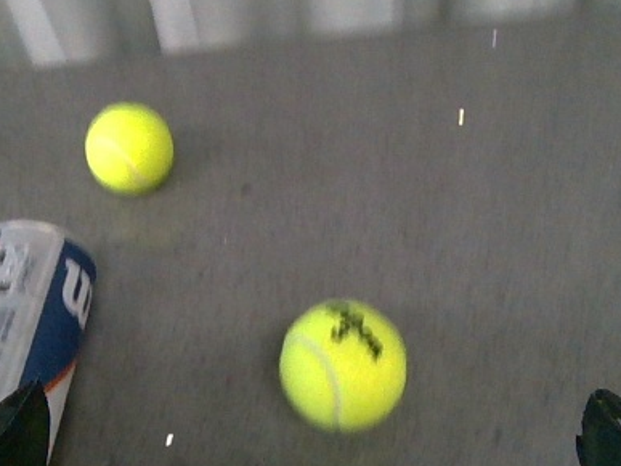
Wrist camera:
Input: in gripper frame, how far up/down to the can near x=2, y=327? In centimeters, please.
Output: down by 13.5
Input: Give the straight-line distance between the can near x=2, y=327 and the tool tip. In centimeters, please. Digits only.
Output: 28.4
